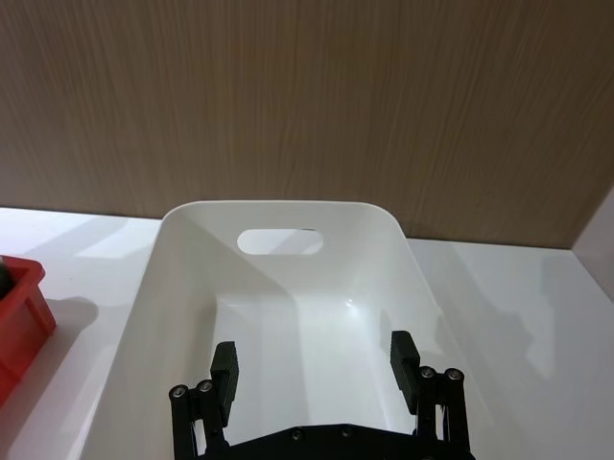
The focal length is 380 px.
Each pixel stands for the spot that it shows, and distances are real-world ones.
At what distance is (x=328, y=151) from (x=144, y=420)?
12.07 inches

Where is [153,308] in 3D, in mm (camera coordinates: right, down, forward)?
(-107, 54, 264)

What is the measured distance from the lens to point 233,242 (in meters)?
0.35

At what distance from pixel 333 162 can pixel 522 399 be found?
29.3cm

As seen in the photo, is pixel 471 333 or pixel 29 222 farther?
pixel 29 222

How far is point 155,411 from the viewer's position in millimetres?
252

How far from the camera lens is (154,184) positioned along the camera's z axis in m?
0.46

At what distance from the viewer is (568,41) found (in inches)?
13.42

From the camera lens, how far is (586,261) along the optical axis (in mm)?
459

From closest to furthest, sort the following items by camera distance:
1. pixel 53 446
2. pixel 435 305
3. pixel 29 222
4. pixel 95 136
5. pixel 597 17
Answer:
pixel 435 305 < pixel 53 446 < pixel 597 17 < pixel 95 136 < pixel 29 222

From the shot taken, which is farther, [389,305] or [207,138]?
[207,138]

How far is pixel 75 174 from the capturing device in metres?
0.46

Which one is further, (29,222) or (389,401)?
(29,222)

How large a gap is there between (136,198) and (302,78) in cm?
25.8

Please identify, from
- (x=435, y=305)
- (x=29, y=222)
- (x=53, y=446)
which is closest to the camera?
(x=435, y=305)

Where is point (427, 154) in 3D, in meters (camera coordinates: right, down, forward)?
(0.135, -0.084, 0.417)

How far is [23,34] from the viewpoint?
1.183 ft

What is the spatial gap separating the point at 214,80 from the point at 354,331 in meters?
0.28

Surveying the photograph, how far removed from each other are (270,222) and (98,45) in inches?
9.59

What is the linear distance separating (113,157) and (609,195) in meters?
0.58

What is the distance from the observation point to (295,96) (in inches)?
15.13

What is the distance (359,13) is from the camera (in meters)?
0.34

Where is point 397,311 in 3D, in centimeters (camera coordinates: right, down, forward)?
(7.5, 6.6, 30.7)
